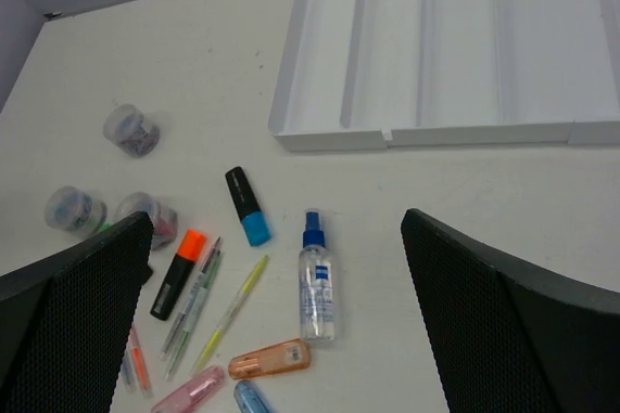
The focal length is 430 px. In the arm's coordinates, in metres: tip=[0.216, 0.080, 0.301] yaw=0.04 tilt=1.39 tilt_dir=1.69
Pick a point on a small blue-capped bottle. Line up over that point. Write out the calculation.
Small blue-capped bottle: pixel (317, 304)
Going straight down, the gripper lands at: (409, 321)
Error right in the picture: about -0.077 m
Error up in the picture: about 0.016 m
Picture right, in the arm's axes = (cos(yaw), sin(yaw)) = (cos(0.04), sin(0.04)) = (0.999, 0.040)
Picture up, in the arm's axes = (-sin(yaw), cos(yaw)) = (-0.040, 0.999)
Move = error right * picture right + error up * picture up = -0.077 * (0.999, 0.040) + 0.016 * (-0.040, 0.999) = (-0.078, 0.013) m
New position = tip + move = (0.216, 0.080) + (-0.078, 0.013) = (0.138, 0.093) m
Distance to move = sqrt((-0.078)^2 + 0.013^2) = 0.079 m
Lined up to begin with (within 0.02 m)? 0.079 >= 0.02, so no
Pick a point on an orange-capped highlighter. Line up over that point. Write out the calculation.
Orange-capped highlighter: pixel (290, 356)
Going straight down, the gripper lands at: (409, 321)
Error right in the picture: about -0.111 m
Error up in the picture: about -0.027 m
Picture right, in the arm's axes = (cos(yaw), sin(yaw)) = (cos(0.04), sin(0.04)) = (0.999, 0.040)
Picture up, in the arm's axes = (-sin(yaw), cos(yaw)) = (-0.040, 0.999)
Move = error right * picture right + error up * picture up = -0.111 * (0.999, 0.040) + (-0.027) * (-0.040, 0.999) = (-0.110, -0.031) m
New position = tip + move = (0.216, 0.080) + (-0.110, -0.031) = (0.106, 0.049) m
Distance to move = sqrt((-0.110)^2 + (-0.031)^2) = 0.114 m
Lined up to begin with (within 0.02 m)? 0.114 >= 0.02, so no
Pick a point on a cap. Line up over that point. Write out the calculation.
Cap: pixel (193, 240)
Going straight down, the gripper lands at: (409, 321)
Error right in the picture: about -0.230 m
Error up in the picture: about 0.100 m
Picture right, in the arm's axes = (cos(yaw), sin(yaw)) = (cos(0.04), sin(0.04)) = (0.999, 0.040)
Picture up, in the arm's axes = (-sin(yaw), cos(yaw)) = (-0.040, 0.999)
Move = error right * picture right + error up * picture up = -0.230 * (0.999, 0.040) + 0.100 * (-0.040, 0.999) = (-0.234, 0.091) m
New position = tip + move = (0.216, 0.080) + (-0.234, 0.091) = (-0.018, 0.171) m
Distance to move = sqrt((-0.234)^2 + 0.091^2) = 0.251 m
Lined up to begin with (within 0.02 m)? 0.251 >= 0.02, so no
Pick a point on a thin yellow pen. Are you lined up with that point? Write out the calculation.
Thin yellow pen: pixel (254, 276)
Going straight down, the gripper lands at: (409, 321)
Error right in the picture: about -0.155 m
Error up in the picture: about 0.053 m
Picture right, in the arm's axes = (cos(yaw), sin(yaw)) = (cos(0.04), sin(0.04)) = (0.999, 0.040)
Picture up, in the arm's axes = (-sin(yaw), cos(yaw)) = (-0.040, 0.999)
Move = error right * picture right + error up * picture up = -0.155 * (0.999, 0.040) + 0.053 * (-0.040, 0.999) = (-0.157, 0.047) m
New position = tip + move = (0.216, 0.080) + (-0.157, 0.047) = (0.059, 0.127) m
Distance to move = sqrt((-0.157)^2 + 0.047^2) = 0.164 m
Lined up (within 0.02 m)? 0.164 >= 0.02, so no
